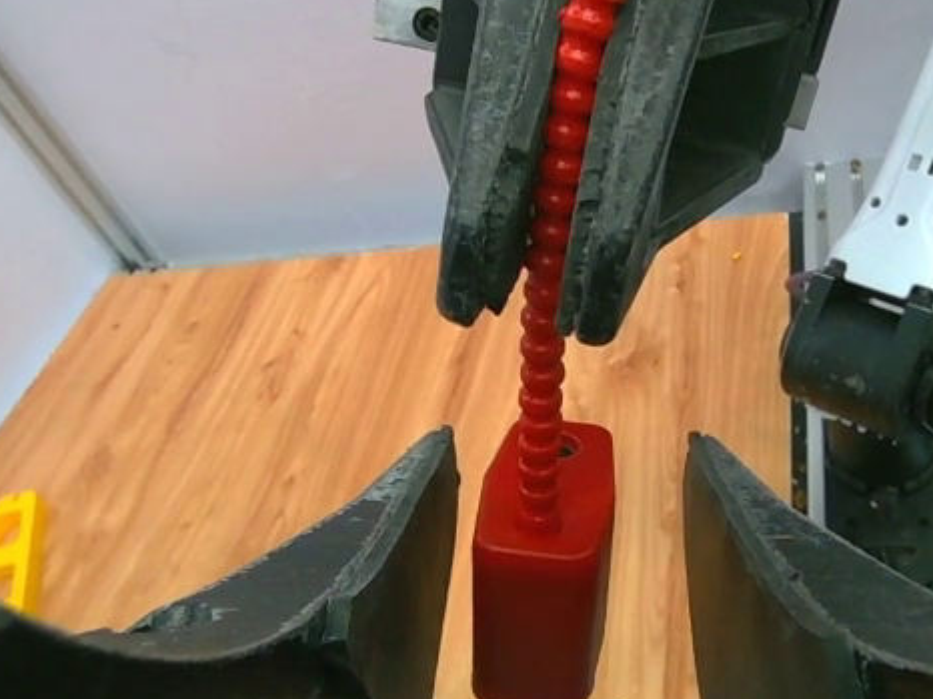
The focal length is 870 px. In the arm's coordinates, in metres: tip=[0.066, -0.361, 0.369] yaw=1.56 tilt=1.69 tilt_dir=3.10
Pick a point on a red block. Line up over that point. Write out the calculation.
Red block: pixel (537, 569)
Going straight down, the gripper lands: below the picture
Offset right in the picture ≈ 0.001 m
Offset up in the picture ≈ -0.036 m (as if seen from straight overhead; perspective puts the point's pixel above the landing spot)
Picture right, in the arm's axes = (cos(yaw), sin(yaw)) = (cos(1.56), sin(1.56)) = (0.011, 1.000)
Picture up, in the arm's axes = (-sin(yaw), cos(yaw)) = (-1.000, 0.011)
Move = offset right × picture right + offset up × picture up = 0.001 × (0.011, 1.000) + (-0.036) × (-1.000, 0.011) = (0.036, 0.001) m
Goal = tip + move = (0.066, -0.361) + (0.036, 0.001) = (0.102, -0.360) m
Distance to move = √(0.036² + 0.001²) = 0.036 m
Lined up before moving (within 0.02 m)? 0.036 ≥ 0.02, so no
